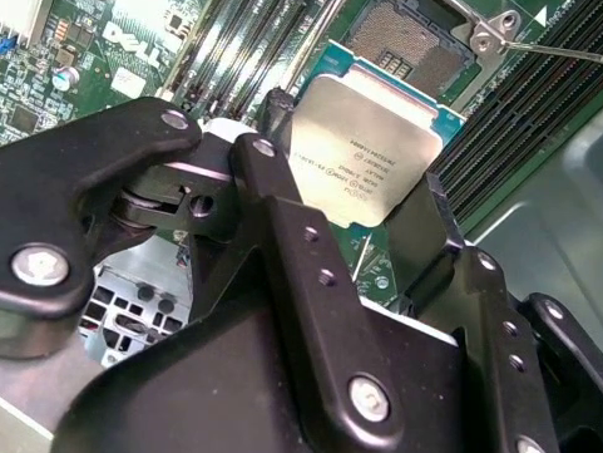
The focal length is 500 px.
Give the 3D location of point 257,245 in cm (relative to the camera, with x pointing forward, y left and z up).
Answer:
(8.8, 0.8, -0.3)

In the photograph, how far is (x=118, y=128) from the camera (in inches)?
3.64

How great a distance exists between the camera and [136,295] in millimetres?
320

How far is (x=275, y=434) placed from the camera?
0.199 ft

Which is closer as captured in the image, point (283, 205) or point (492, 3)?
point (283, 205)

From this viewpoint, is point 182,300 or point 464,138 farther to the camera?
point 182,300

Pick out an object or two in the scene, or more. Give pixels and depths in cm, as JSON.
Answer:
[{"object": "thin locking lever", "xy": [583, 55], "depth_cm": 20.0}, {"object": "cpu", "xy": [365, 156], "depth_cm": 14.6}]

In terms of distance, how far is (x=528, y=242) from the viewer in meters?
0.228

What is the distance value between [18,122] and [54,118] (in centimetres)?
1.9

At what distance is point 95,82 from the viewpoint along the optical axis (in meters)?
0.223

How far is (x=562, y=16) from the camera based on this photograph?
196 millimetres

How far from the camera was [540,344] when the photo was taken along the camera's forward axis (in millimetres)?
111

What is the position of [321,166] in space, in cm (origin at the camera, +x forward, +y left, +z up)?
(14.6, -0.6, 1.8)

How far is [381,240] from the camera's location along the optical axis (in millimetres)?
272

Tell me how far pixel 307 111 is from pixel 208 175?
4.5 cm

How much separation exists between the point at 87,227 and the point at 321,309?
0.045 m

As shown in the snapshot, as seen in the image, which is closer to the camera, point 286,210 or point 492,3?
point 286,210

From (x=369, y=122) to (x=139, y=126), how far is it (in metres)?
0.067
